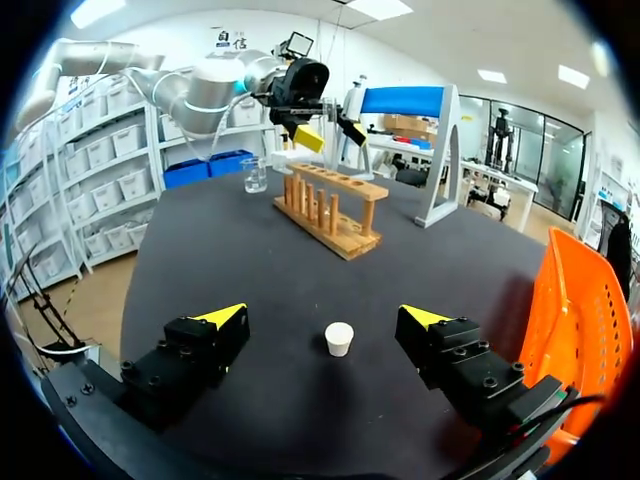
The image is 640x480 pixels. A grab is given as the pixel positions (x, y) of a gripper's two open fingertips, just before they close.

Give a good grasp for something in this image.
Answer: [[313, 341], [363, 343]]

